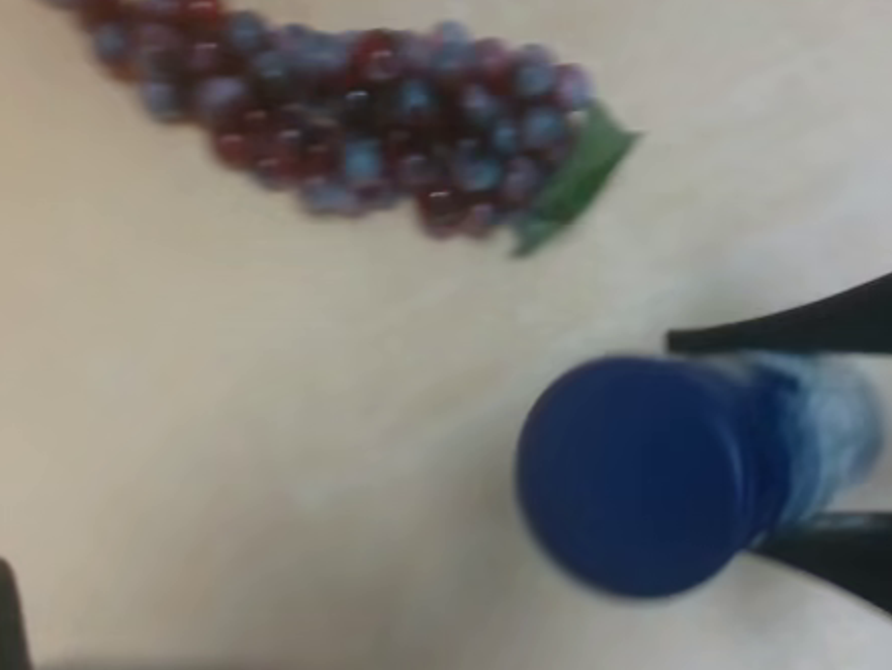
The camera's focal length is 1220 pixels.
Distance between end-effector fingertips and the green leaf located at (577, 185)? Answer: Approximately 37.5 cm.
